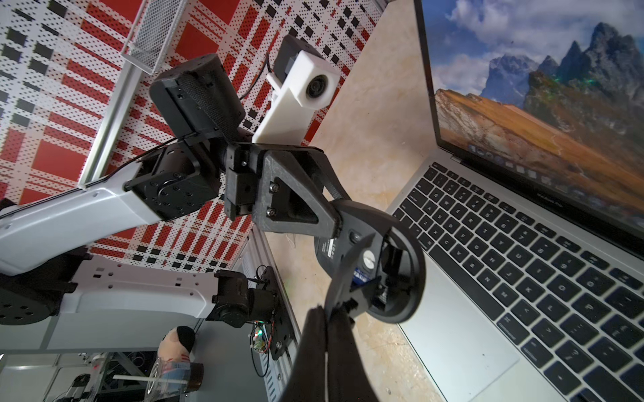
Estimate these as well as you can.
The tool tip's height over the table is 0.236 m.
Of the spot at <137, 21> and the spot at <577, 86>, the spot at <577, 86> is lower.
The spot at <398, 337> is 0.000 m above the table.
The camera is 0.310 m above the table.
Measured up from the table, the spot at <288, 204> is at 0.217 m.
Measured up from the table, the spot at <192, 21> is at 0.361 m.
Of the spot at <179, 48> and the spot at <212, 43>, the spot at <212, 43> is lower.
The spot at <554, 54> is 0.136 m above the table.
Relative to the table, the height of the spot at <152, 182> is 0.309 m.
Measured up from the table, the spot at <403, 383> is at 0.000 m.
